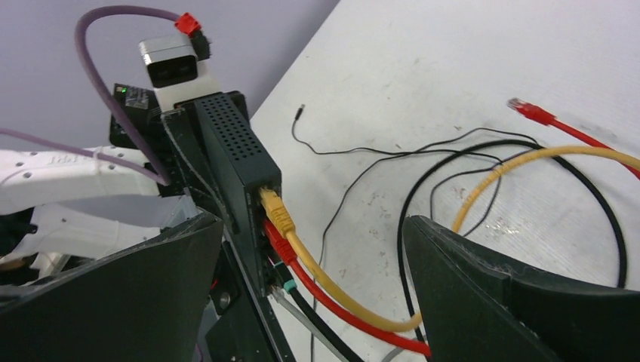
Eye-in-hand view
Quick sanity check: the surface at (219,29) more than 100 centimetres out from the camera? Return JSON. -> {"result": false}
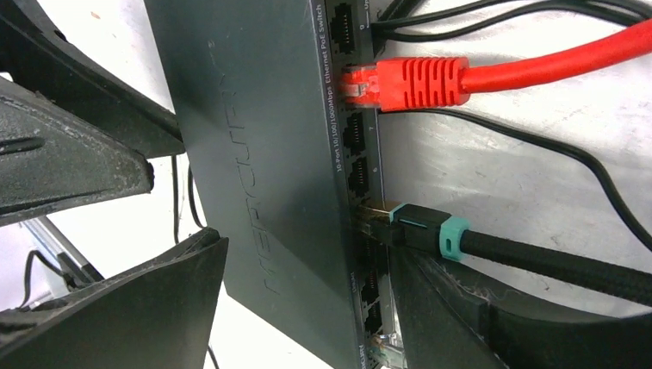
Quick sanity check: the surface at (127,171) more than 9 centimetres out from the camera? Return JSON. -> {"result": true}
